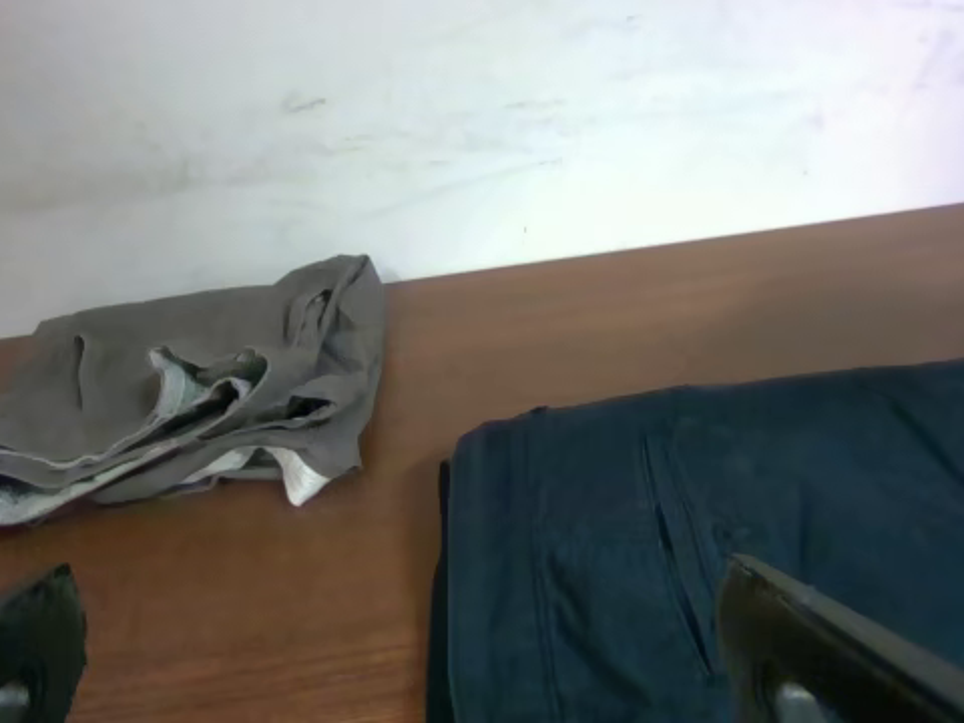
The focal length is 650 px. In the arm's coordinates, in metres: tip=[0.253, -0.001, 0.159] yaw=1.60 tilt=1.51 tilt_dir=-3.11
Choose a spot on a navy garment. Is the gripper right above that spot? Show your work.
Navy garment: pixel (858, 474)
Spot straight below the gripper: below the image
Gap right in the image ≈ 0.209 m
Gap up in the image ≈ 0.184 m
Image right, in the arm's axes = (cos(yaw), sin(yaw)) = (cos(1.60), sin(1.60)) = (-0.029, 1.000)
Image up, in the arm's axes = (-sin(yaw), cos(yaw)) = (-1.000, -0.029)
Move = gap right × image right + gap up × image up = 0.209 × (-0.029, 1.000) + 0.184 × (-1.000, -0.029) = (-0.190, 0.204) m
Target = tip + move = (0.253, -0.001) + (-0.190, 0.204) = (0.063, 0.203) m
Length of the move = √((-0.190)² + 0.204²) = 0.279 m
Lined up (within 0.02 m)? 0.279 ≥ 0.02, so no
